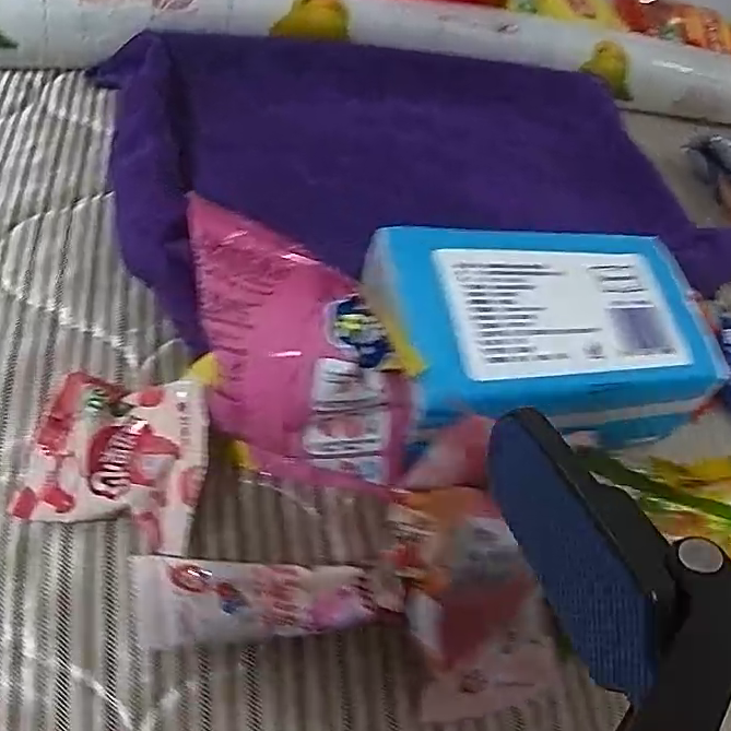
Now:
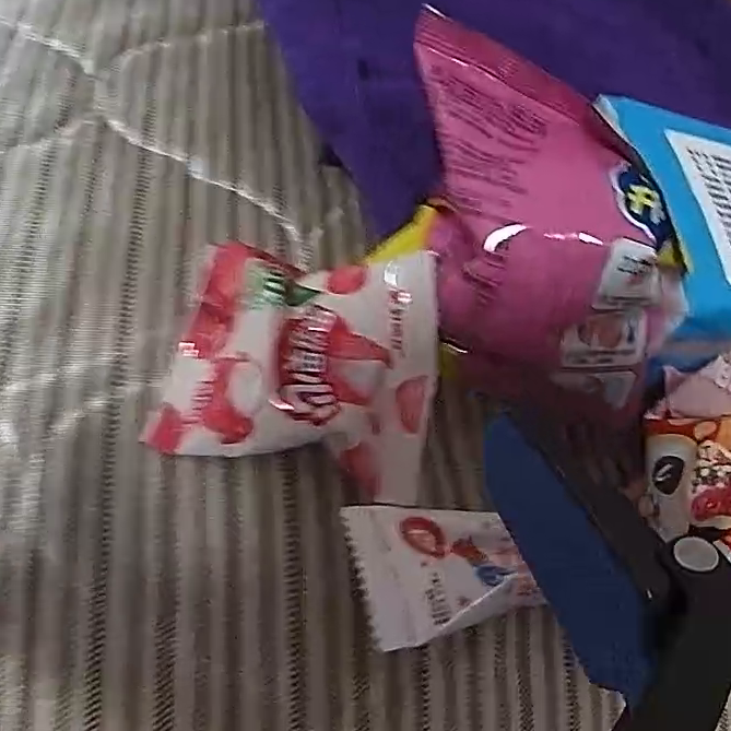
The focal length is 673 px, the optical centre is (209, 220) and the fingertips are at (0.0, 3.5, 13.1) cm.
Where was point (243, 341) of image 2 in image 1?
[72, 442]
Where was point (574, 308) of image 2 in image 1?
[298, 412]
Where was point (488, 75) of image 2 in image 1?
[240, 238]
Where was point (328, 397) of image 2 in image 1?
[123, 480]
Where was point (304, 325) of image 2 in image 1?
[123, 430]
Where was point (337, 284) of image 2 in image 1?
[145, 400]
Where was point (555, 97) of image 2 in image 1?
[292, 250]
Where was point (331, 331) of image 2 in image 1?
[140, 434]
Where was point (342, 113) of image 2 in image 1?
[151, 271]
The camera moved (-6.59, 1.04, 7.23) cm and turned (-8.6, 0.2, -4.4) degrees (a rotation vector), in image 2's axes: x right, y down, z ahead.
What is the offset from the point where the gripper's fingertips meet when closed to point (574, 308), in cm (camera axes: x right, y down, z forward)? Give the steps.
In image 1: (298, 412)
Lens distortion: too large to triangulate
Depth by eye ≈ 15.0 cm
Right of the camera ≈ 9.2 cm
Down from the camera ≈ 2.2 cm
From the fingertips = (right, down, depth) - fingertips = (9.2, 2.2, 15.0) - (0.0, 3.5, 13.1) = (9.2, -1.3, 1.9) cm
Between the fingers? no
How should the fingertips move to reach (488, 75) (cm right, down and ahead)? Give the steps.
In image 1: (240, 238)
Lens distortion: too large to triangulate
Depth by eye ≈ 17.2 cm
Right of the camera ≈ 7.7 cm
Down from the camera ≈ -4.0 cm
From the fingertips = (right, down, depth) - fingertips = (7.7, -4.0, 17.2) - (0.0, 3.5, 13.1) = (7.7, -7.5, 4.1) cm
Between the fingers? no
